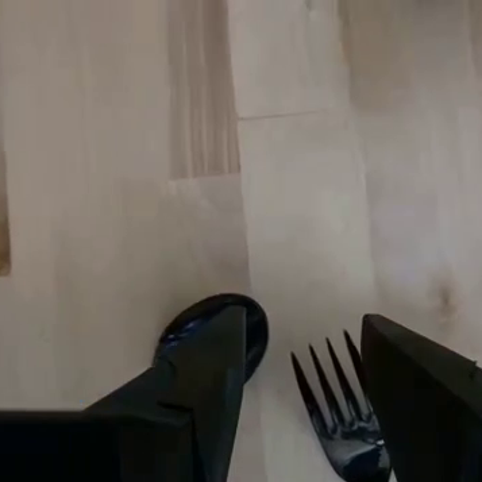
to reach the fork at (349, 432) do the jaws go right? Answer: yes
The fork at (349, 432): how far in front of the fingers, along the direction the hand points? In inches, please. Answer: 1.2
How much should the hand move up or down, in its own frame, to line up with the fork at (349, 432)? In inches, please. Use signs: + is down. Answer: 2.6
